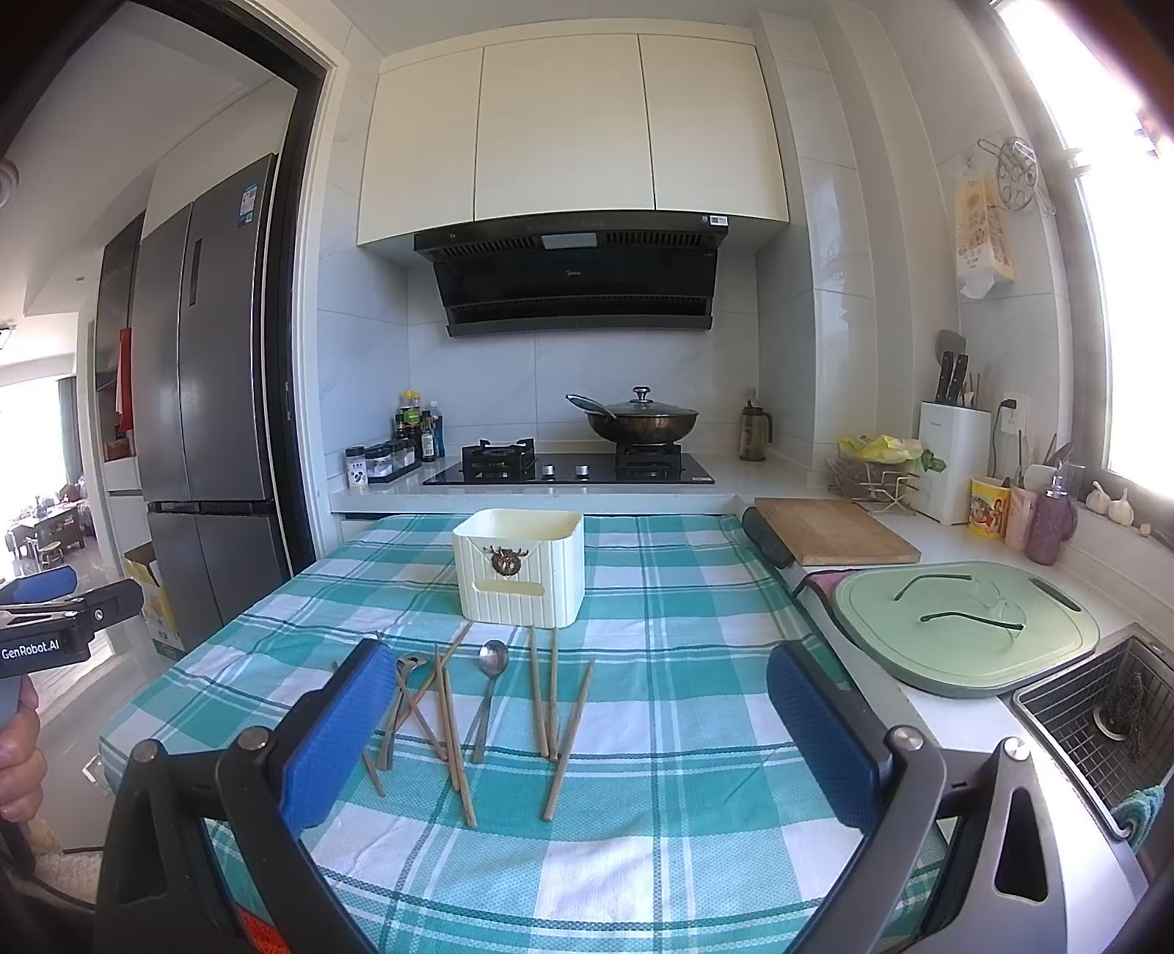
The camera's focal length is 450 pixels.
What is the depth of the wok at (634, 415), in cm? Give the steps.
True size ≈ 30.1 cm
Edges: (586, 415), (697, 415)
Size in pixels = 697 − 586 = 111 px
Depth = focal length × true size ÷ size in pixels = 450 × 30.1 ÷ 111 = 122.0 cm
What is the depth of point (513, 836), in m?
0.268
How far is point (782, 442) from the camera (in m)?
1.244
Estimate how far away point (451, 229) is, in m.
1.057
